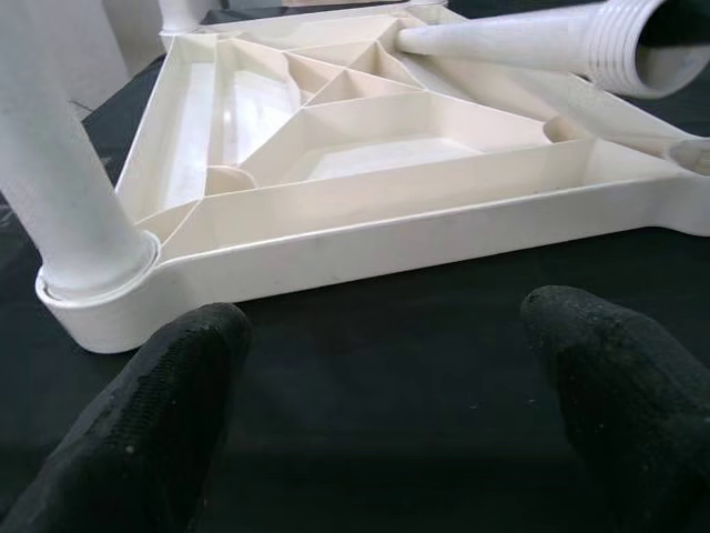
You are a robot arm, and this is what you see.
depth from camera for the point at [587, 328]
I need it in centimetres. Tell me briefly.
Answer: From the viewpoint of this photo, the point at [587, 328] is 7.7cm away.
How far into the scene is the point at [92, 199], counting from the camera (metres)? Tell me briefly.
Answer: Seen from the camera, the point at [92, 199] lies at a depth of 0.165m.
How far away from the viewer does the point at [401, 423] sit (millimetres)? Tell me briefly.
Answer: The point at [401, 423] lies at roughly 166mm from the camera.
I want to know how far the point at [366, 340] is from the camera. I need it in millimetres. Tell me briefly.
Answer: Seen from the camera, the point at [366, 340] lies at a depth of 190mm.
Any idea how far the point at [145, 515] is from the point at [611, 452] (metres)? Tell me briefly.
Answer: The 3D distance between the point at [145, 515] and the point at [611, 452] comes to 0.067m.
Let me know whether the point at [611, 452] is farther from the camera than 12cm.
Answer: no
